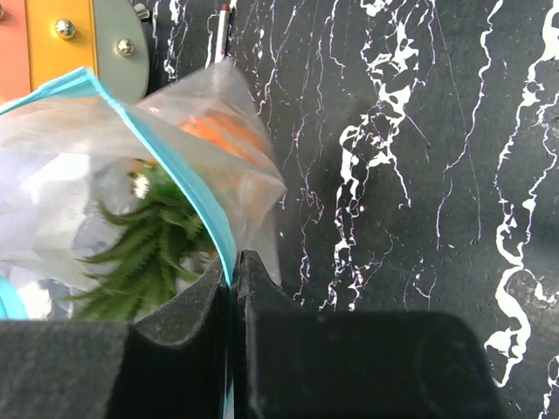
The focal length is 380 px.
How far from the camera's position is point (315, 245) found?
1.231 ft

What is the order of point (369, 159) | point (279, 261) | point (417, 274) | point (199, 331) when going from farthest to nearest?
point (279, 261)
point (369, 159)
point (417, 274)
point (199, 331)

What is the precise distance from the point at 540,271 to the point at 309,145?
0.211 meters

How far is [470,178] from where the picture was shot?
0.282 metres

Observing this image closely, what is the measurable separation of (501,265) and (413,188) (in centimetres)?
8.3

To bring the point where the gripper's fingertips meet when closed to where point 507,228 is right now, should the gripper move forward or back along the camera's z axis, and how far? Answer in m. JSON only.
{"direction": "forward", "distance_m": 0.119}

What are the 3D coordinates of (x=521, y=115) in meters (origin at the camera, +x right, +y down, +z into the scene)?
(0.160, -0.062, 0.260)

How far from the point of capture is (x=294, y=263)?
0.393 meters

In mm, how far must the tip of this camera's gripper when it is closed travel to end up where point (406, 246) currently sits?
205

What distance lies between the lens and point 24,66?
1.340ft

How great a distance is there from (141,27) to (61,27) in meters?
0.121

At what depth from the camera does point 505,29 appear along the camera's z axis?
264mm

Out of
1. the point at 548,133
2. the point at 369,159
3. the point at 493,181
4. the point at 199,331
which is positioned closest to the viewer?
the point at 199,331

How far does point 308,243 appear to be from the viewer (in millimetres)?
380

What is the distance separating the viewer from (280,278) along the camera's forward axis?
0.406 m

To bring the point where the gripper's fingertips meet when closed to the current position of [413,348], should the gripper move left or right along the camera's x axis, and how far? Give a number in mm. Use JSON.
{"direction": "right", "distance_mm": 29}

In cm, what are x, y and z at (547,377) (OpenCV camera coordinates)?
(17.4, 11.0, 25.5)

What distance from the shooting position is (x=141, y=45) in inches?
20.59

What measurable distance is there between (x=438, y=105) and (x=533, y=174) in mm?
81

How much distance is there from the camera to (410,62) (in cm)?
30.6

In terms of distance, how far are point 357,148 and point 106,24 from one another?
0.383 metres

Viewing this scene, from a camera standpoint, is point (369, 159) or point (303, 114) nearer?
point (369, 159)

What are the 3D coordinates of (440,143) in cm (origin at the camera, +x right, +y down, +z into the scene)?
(12.1, -5.0, 29.4)

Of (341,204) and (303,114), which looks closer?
(341,204)

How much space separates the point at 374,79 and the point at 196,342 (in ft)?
1.022

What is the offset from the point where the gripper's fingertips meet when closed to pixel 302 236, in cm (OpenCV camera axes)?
(4.1, 0.8, 23.6)

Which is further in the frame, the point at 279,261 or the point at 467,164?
the point at 279,261
